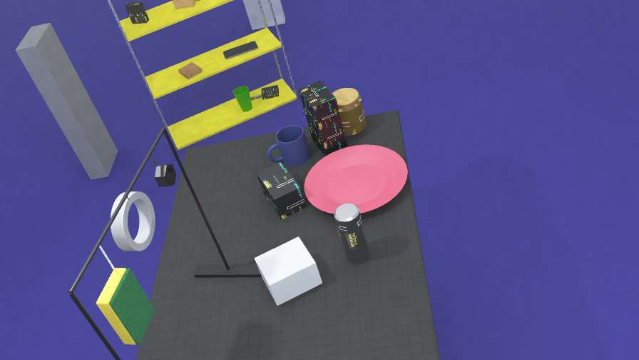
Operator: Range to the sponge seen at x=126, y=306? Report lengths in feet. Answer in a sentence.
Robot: Looking through the camera, the sponge seen at x=126, y=306 is about 3.4 ft away.
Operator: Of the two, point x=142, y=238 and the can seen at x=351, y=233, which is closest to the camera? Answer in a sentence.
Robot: Measured from the camera, the closer of point x=142, y=238 and the can seen at x=351, y=233 is point x=142, y=238.
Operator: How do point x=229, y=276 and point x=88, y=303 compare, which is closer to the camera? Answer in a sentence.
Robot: In the depth comparison of point x=229, y=276 and point x=88, y=303, the closer one is point x=229, y=276.
